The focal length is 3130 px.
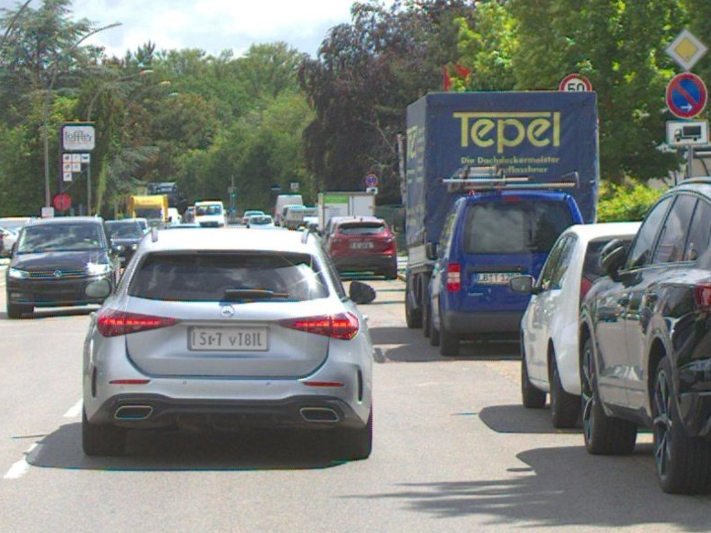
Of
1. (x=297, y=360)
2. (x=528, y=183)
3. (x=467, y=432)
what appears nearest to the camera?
(x=297, y=360)

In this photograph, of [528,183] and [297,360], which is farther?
[528,183]

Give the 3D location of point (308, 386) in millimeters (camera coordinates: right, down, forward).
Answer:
(-276, 697, 18262)

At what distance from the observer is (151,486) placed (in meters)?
17.7

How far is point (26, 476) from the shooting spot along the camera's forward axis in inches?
710

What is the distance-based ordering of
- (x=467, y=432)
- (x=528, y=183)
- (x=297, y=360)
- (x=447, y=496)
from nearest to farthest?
(x=447, y=496), (x=297, y=360), (x=467, y=432), (x=528, y=183)

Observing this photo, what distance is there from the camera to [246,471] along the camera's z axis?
18839 millimetres

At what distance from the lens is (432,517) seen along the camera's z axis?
16009mm

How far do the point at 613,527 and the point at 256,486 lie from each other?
2952 millimetres

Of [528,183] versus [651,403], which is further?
[528,183]

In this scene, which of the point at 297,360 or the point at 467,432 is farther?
the point at 467,432

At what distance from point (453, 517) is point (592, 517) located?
712 millimetres

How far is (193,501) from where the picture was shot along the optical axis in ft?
55.1

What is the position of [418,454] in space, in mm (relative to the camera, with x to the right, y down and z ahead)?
(407, 1198, 20129)

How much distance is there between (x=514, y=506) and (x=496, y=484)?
146 cm

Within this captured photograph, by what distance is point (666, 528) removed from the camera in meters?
15.3

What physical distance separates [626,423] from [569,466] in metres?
0.68

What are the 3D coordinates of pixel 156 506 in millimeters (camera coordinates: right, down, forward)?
(-1047, 1255, 16421)

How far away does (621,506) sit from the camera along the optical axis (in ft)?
54.0

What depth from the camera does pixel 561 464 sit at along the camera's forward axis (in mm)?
19392

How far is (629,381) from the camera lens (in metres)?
19.4

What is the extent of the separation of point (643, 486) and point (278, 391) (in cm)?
218

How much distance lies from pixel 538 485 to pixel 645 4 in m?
43.9
